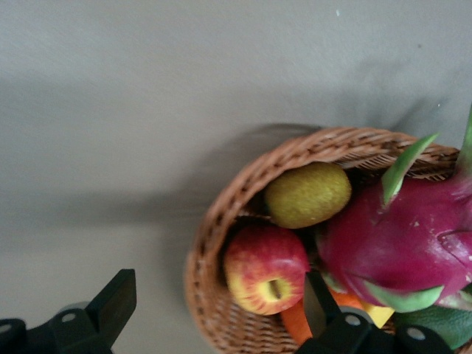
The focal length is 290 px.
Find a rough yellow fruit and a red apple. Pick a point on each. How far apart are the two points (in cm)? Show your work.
Rough yellow fruit: at (307, 195), depth ≈ 20.6 cm
Red apple: at (266, 265), depth ≈ 21.3 cm
Gap in the image plane ≈ 6.0 cm
Depth gap = 21.3 − 20.6 = 0.7 cm
Total distance = √(gap in the image plane² + depth gap²) = √(6.0² + 0.7²) = 6.0 cm
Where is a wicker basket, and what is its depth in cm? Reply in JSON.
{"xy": [367, 150], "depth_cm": 20.4}
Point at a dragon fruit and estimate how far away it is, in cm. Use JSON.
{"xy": [395, 248], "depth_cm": 19.2}
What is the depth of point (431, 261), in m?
0.18
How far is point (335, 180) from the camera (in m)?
0.21
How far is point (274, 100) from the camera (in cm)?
24.3
